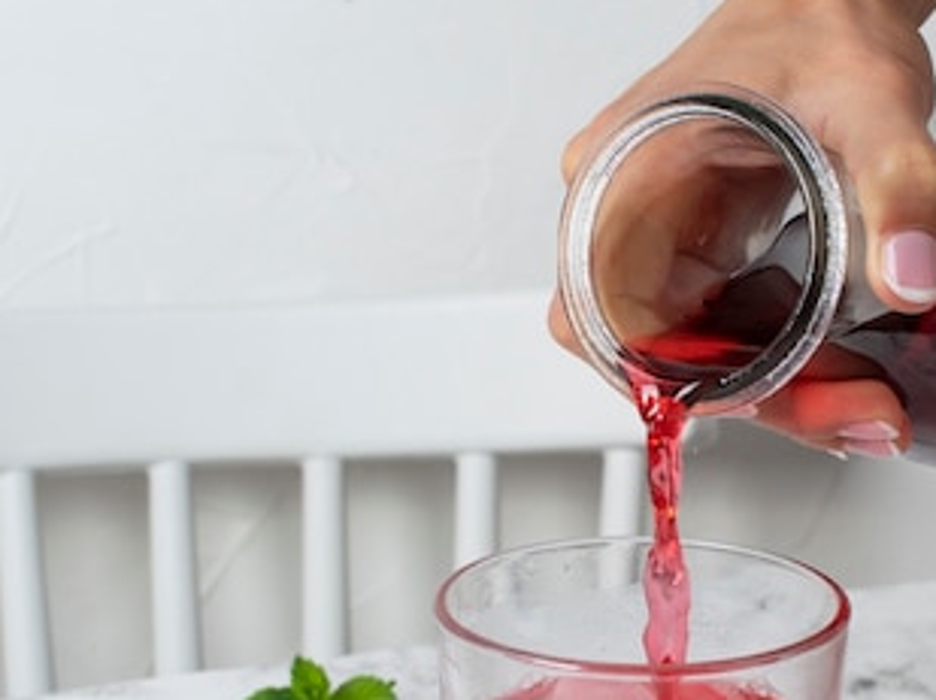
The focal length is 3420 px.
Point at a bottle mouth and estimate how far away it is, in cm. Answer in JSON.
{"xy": [704, 250], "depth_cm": 75.4}
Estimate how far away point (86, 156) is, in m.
1.232
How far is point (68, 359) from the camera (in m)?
1.131
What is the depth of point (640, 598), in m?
0.743
